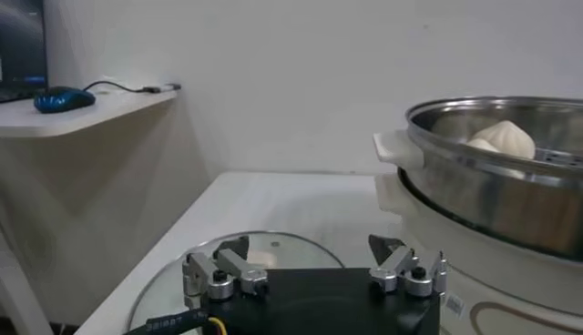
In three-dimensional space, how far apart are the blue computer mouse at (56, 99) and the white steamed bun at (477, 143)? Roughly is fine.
63 cm.
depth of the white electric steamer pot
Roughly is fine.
24 cm.
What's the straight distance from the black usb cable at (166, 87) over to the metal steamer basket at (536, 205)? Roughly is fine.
69 cm.
